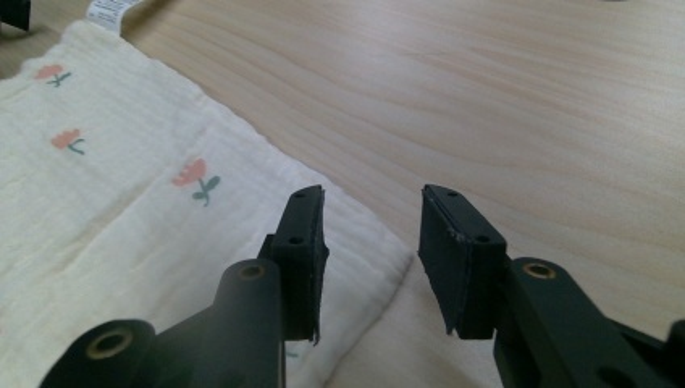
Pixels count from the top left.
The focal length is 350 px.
point x=517, y=236 z distance from camera:
129 mm
estimated depth of point x=157, y=164:
172 mm
estimated 3D distance, point x=231, y=159 to point x=533, y=144:
135 mm
point x=167, y=254 camera distance:
145 mm
